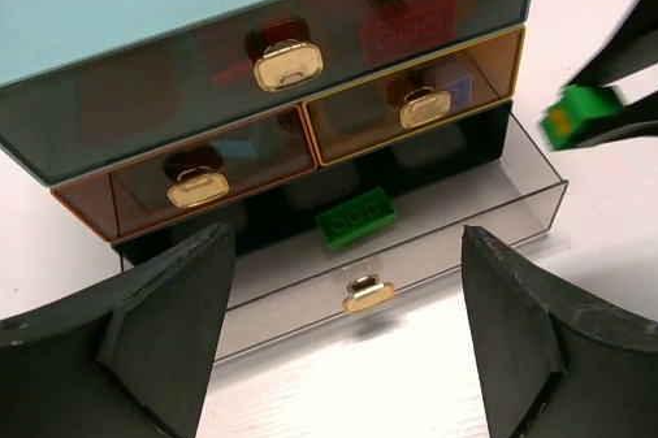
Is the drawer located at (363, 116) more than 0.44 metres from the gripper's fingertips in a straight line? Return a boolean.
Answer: false
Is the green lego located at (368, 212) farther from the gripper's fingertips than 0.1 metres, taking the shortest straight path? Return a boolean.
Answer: true
